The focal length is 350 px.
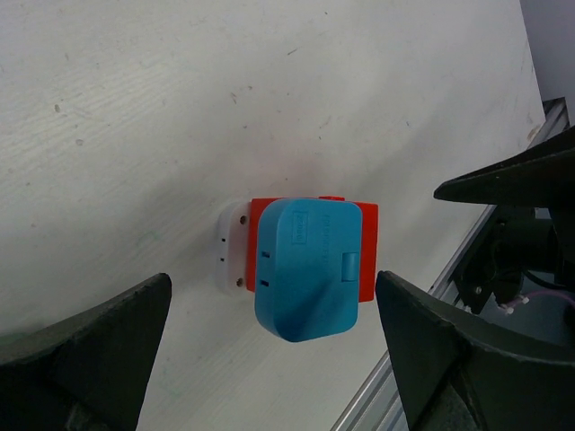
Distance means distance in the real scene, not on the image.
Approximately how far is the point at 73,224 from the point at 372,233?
0.538ft

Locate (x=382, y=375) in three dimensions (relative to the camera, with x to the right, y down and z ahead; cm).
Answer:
(8.5, 15.0, 33.2)

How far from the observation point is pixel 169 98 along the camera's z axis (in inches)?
8.20

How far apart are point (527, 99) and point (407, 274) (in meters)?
0.358

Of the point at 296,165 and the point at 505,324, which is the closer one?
the point at 296,165

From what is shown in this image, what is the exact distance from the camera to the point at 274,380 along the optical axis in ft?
0.861

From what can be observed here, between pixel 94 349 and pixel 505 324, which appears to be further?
pixel 505 324

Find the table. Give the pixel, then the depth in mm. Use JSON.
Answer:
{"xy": [135, 108], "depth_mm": 197}

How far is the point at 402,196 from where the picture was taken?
34.1cm

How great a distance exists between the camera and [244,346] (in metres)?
0.246

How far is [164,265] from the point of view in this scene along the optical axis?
211 mm

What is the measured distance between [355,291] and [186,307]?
0.110m

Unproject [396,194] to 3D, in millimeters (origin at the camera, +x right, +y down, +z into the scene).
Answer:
(99, -23, 336)

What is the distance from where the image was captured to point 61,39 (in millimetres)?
176

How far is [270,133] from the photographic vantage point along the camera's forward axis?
251 mm

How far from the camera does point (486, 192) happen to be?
19.6 centimetres

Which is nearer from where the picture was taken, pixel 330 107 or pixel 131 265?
pixel 131 265

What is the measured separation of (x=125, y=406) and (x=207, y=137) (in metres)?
0.160
